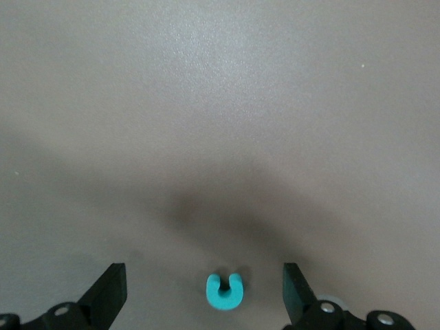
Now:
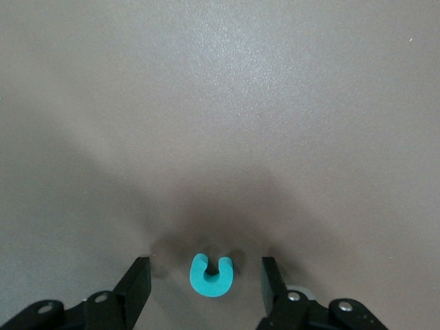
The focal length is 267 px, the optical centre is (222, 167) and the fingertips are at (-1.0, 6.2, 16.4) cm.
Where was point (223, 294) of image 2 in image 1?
[237, 304]
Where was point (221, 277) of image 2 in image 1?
[232, 291]
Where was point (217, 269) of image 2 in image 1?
[229, 285]
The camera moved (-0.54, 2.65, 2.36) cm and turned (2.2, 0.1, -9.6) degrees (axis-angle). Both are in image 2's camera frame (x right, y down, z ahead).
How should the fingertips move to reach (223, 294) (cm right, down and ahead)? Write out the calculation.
In image 1: (237, 304)
Lens distortion: small
Corrected for the turn = (237, 304) rotated by (-2.2, -0.1, 9.6) degrees = (212, 318)
Shift in y = 318 − 294 = 24 px
Pixels from centre = 318 − 167 = 151 px
Depth = (focal length × move down − pixels from centre × move ahead) ÷ shift = (267 × 2.65 − 151 × 2.36) ÷ 24 = (707.55 − 356.36) ÷ 24 = 351.19 ÷ 24 = 14.6 cm
Right of the camera = (x − centre x) × depth ÷ focal length = (223 − 222) × 14.6 ÷ 267 = 0.1 cm
Down from the camera = (y − centre y) × depth ÷ focal length = (294 − 167) × 14.6 ÷ 267 = 6.9 cm
From the fingertips = (right, down, depth) − fingertips = (0.1, 6.9, 14.6) − (-1.0, 6.2, 16.4) = (1.1, 0.7, -1.8) cm
Between the fingers? yes
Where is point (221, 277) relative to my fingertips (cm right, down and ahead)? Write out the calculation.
In image 1: (232, 291)
Lens distortion: small
Corrected for the turn = (232, 291) rotated by (-2.2, -0.1, 9.6) degrees = (210, 304)
Shift in y = 304 − 277 = 27 px
Pixels from centre = 304 − 167 = 137 px
Depth = (focal length × move down − pixels from centre × move ahead) ÷ shift = (267 × 2.65 − 137 × 2.36) ÷ 27 = (707.55 − 323.32) ÷ 27 = 384.23 ÷ 27 = 14.2 cm
Right of the camera = (x − centre x) × depth ÷ focal length = (221 − 222) × 14.2 ÷ 267 = -0.1 cm
Down from the camera = (y − centre y) × depth ÷ focal length = (277 − 167) × 14.2 ÷ 267 = 5.9 cm
From the fingertips = (right, down, depth) − fingertips = (-0.1, 5.9, 14.2) − (-1.0, 6.2, 16.4) = (0.9, -0.3, -2.2) cm
Between the fingers? yes
